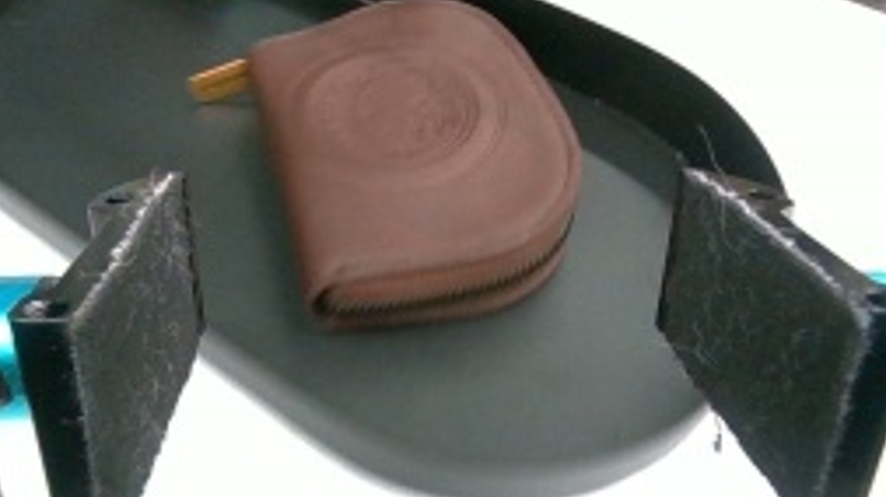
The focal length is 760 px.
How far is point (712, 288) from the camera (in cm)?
10.1
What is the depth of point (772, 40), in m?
0.283
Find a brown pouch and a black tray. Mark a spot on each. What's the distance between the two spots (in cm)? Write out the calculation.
Brown pouch: pixel (425, 152), depth ~ 21.2 cm
Black tray: pixel (513, 407), depth ~ 19.7 cm
Difference across the image ~ 7.2 cm
Depth difference = 21.2 - 19.7 = 1.5 cm
Total distance = sqrt(difference across the image**2 + depth difference**2) = sqrt(7.2**2 + 1.5**2) = 7.4 cm
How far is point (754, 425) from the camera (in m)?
0.092
